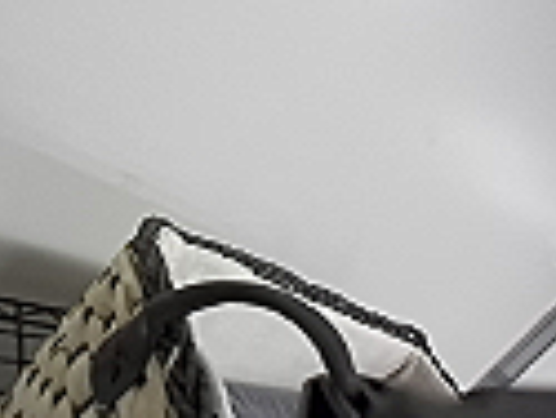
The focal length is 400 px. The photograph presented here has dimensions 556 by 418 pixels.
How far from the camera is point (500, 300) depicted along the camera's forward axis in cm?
117.8

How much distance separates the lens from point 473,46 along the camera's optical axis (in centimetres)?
57.1

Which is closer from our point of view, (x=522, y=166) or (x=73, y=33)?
(x=73, y=33)

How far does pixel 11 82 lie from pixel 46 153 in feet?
0.224

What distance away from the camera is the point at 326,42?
46.6cm

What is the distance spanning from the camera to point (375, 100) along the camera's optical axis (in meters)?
0.545

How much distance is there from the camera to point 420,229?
2.498 ft

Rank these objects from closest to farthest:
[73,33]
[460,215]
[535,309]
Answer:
1. [73,33]
2. [460,215]
3. [535,309]

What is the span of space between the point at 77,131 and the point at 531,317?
5.158ft

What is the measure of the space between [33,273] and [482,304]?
1114 millimetres

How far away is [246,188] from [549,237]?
96.2 centimetres

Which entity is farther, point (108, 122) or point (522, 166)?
point (522, 166)

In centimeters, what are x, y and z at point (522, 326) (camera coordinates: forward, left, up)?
(143.6, -86.8, -42.0)

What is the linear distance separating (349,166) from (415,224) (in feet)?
0.774

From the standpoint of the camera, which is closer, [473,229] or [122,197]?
[122,197]

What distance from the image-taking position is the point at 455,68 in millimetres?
580

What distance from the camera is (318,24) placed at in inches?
17.68

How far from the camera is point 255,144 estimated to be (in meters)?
0.492

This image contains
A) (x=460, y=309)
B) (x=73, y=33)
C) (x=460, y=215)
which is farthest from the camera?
(x=460, y=309)

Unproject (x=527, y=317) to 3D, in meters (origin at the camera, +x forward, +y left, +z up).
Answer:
(1.398, -0.859, -0.377)

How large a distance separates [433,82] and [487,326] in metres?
0.969

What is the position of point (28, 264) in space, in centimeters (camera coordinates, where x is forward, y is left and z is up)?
(41.2, 26.5, -5.9)

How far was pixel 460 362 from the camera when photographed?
131.5cm
